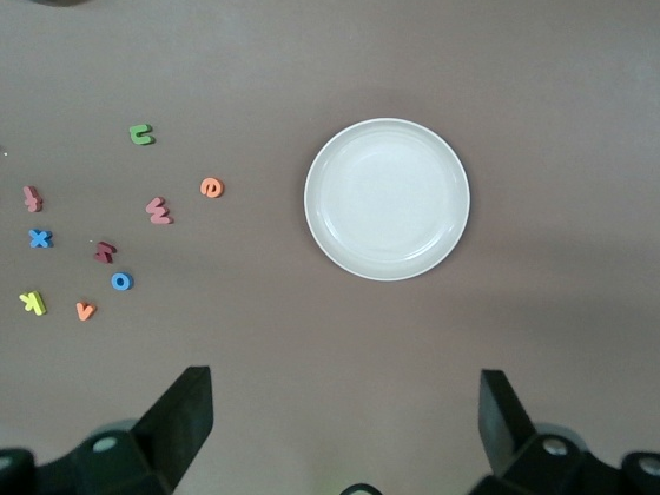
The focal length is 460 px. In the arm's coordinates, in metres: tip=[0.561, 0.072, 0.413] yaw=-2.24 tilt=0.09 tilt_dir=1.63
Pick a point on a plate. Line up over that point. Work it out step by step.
Plate: pixel (385, 191)
Spot straight below the gripper: (390, 204)
Offset right in the image: about -0.005 m
Offset up in the image: about 0.016 m
Image right, in the arm's axes = (cos(yaw), sin(yaw)) = (cos(-2.24), sin(-2.24)) = (-0.620, -0.784)
Image up, in the arm's axes = (-sin(yaw), cos(yaw)) = (0.784, -0.620)
Move = offset right * image right + offset up * image up = -0.005 * (-0.620, -0.784) + 0.016 * (0.784, -0.620) = (0.016, -0.006) m
Target = tip + move = (0.561, 0.072) + (0.016, -0.006) = (0.577, 0.066) m
Length of the move = sqrt(0.016^2 + (-0.006)^2) = 0.017 m
Lined up already (within 0.02 m)? 0.017 < 0.02, so yes
